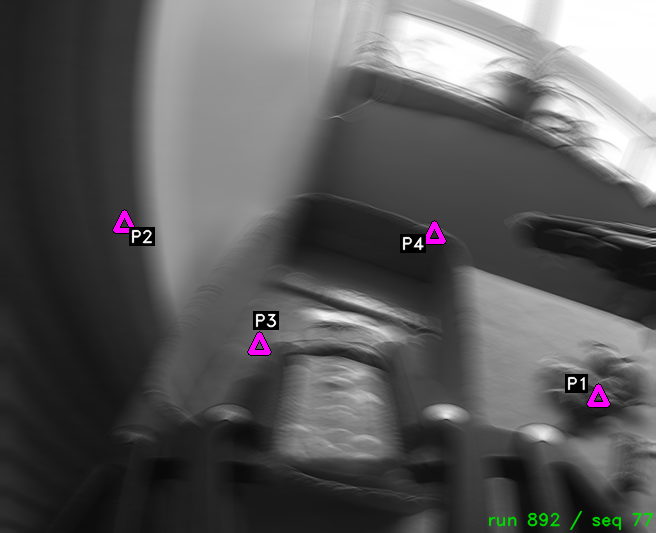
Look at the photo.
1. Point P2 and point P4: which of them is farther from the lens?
Point P4
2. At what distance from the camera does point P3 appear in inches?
9.6 inches
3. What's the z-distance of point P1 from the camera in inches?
9.0 inches
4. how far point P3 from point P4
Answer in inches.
8.0 inches
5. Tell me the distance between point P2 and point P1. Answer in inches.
17.3 inches
